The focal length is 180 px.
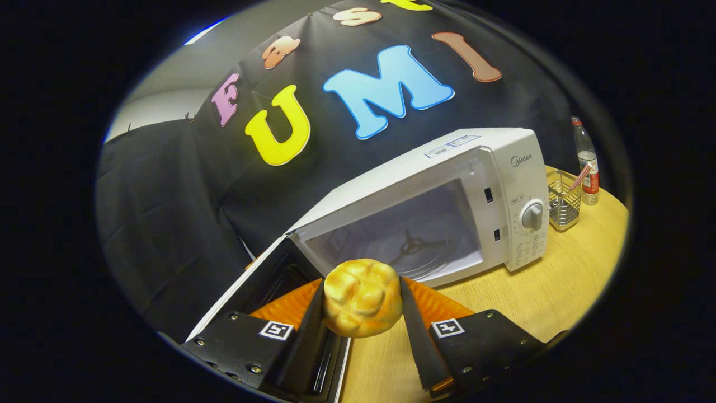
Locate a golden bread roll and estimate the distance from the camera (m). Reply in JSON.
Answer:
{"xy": [362, 296], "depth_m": 0.105}

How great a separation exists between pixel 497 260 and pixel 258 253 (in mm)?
1009

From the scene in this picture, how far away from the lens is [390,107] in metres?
0.47

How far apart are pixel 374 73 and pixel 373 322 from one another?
0.66 m

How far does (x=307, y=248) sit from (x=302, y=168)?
45.1 cm

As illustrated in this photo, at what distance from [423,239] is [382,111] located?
0.43m

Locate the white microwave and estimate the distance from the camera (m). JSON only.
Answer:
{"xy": [447, 168], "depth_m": 0.165}

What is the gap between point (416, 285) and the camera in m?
0.12

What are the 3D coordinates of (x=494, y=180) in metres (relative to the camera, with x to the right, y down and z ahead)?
(0.138, -0.034, 0.155)

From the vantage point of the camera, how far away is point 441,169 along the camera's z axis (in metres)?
0.17

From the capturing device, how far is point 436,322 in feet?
0.23

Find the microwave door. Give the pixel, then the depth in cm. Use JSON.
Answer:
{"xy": [263, 280], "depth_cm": 17.8}

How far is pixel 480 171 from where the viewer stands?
157mm

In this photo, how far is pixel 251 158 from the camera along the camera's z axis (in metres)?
0.65

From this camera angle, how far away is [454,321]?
0.06 m

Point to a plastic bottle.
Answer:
(584, 158)

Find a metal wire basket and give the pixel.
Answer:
[563, 205]

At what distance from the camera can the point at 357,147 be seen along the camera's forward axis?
55.4 centimetres

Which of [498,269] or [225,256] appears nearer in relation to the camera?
[498,269]

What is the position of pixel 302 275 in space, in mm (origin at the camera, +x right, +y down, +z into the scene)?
(-91, 114, 248)

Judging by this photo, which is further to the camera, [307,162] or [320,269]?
[307,162]

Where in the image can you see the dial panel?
(531,216)

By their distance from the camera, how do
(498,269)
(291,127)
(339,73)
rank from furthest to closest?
1. (291,127)
2. (339,73)
3. (498,269)
